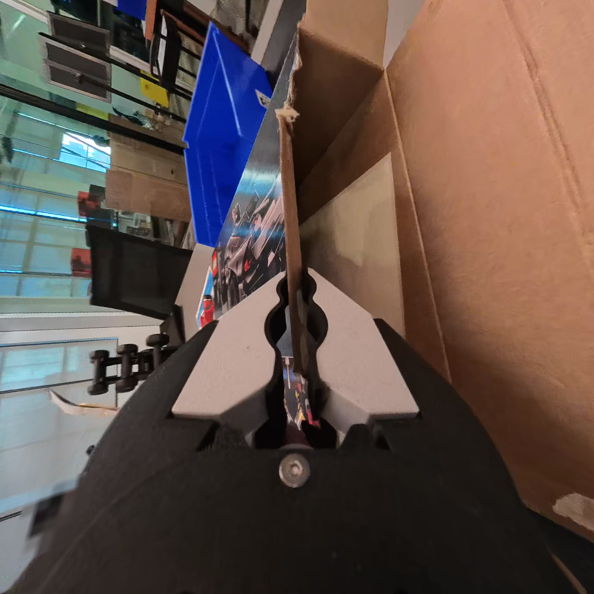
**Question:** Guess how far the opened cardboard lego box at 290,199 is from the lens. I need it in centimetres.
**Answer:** 13.5

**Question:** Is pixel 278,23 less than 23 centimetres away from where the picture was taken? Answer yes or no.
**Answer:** no

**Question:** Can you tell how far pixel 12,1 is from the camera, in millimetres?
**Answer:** 2308

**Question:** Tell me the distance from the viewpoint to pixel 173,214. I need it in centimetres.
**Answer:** 331.5

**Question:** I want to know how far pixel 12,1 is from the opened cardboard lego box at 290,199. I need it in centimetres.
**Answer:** 433.8

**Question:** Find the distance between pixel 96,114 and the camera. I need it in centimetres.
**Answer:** 367.3

